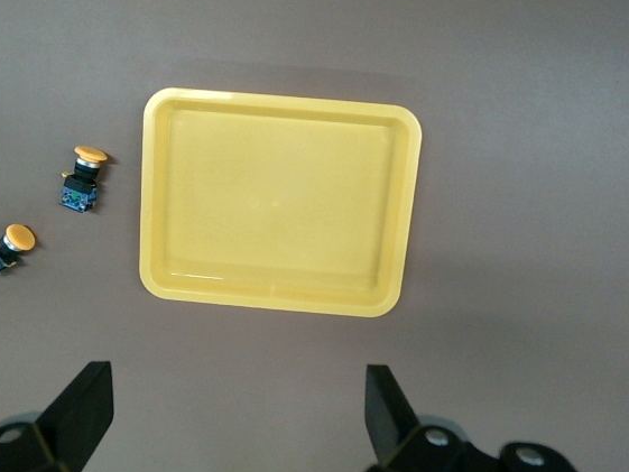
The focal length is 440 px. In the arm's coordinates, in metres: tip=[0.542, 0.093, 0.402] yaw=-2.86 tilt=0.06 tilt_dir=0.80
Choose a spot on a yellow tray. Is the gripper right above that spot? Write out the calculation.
Yellow tray: pixel (281, 200)
Going straight down, the gripper lands at: (277, 217)
Gap right in the image ≈ 0.005 m
Gap up in the image ≈ 0.022 m
Image right, in the arm's axes = (cos(yaw), sin(yaw)) = (cos(-2.86), sin(-2.86)) = (-0.961, -0.278)
Image up, in the arm's axes = (-sin(yaw), cos(yaw)) = (0.278, -0.961)
Move = gap right × image right + gap up × image up = 0.005 × (-0.961, -0.278) + 0.022 × (0.278, -0.961) = (0.001, -0.023) m
Goal = tip + move = (0.542, 0.093) + (0.001, -0.023) = (0.543, 0.070) m
Length of the move = √(0.001² + (-0.023)²) = 0.023 m
Lined up (within 0.02 m)? 0.023 ≥ 0.02, so no
